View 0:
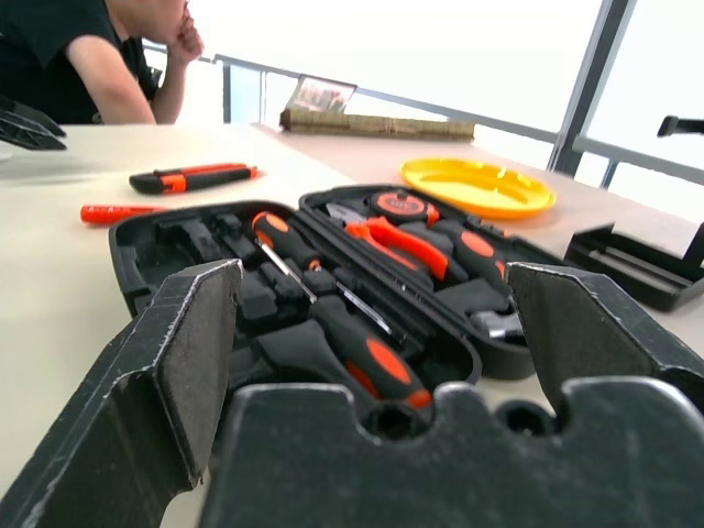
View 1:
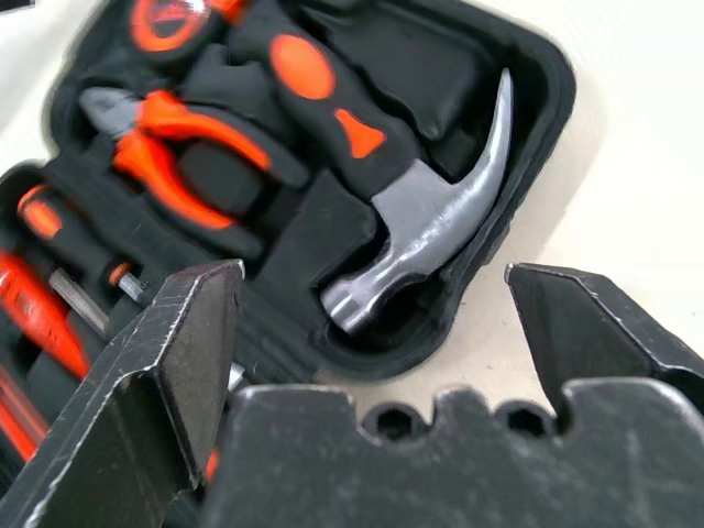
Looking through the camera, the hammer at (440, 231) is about 148 mm away.
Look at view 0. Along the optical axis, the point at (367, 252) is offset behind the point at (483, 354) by 72 mm.
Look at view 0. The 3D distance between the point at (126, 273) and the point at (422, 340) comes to 174 mm.
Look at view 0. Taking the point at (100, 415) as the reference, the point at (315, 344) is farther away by 165 mm.
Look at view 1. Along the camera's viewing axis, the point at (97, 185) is 215 mm out.
